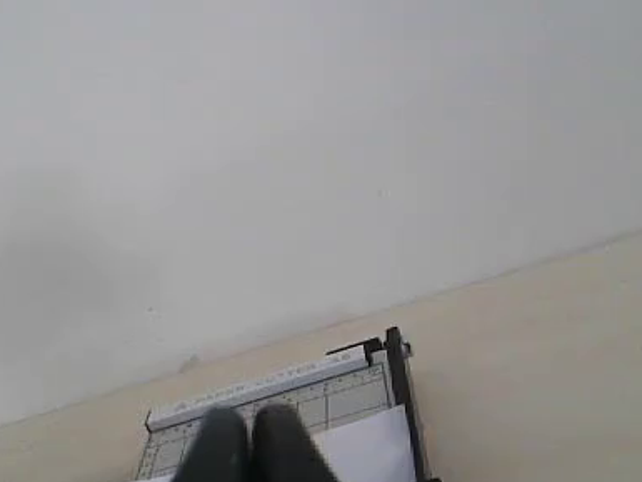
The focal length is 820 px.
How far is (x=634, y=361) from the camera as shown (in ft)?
1.722

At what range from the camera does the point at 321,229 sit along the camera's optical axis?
0.678m

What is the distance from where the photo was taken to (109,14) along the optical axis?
612mm

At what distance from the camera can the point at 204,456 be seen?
0.098 meters

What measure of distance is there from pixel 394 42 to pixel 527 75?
102 millimetres

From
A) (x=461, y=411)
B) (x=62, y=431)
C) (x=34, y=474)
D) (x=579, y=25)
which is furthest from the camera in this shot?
(x=62, y=431)

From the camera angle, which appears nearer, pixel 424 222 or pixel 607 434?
pixel 607 434

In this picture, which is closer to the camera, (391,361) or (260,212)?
(391,361)

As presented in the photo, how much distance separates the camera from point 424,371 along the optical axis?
59.5cm

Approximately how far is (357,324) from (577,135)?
228 millimetres

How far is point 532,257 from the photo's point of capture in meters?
0.685

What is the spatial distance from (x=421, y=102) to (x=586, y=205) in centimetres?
15.6

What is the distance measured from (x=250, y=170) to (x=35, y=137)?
0.176 meters

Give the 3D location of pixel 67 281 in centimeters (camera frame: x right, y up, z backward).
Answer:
(-22.0, -3.5, -69.9)

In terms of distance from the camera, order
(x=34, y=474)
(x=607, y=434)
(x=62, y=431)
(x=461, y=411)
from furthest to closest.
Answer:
(x=62, y=431), (x=34, y=474), (x=461, y=411), (x=607, y=434)

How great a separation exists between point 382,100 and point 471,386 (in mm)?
225

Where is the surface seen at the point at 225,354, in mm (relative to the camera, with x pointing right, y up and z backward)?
(-84, -101, -725)

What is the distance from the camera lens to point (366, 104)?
637 mm

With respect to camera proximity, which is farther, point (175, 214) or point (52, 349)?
point (52, 349)

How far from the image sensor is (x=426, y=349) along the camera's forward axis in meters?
0.623

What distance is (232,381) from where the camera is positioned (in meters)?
0.681

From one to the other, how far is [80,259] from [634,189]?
1.480 feet

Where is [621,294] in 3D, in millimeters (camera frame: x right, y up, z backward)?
(210, -38, -601)
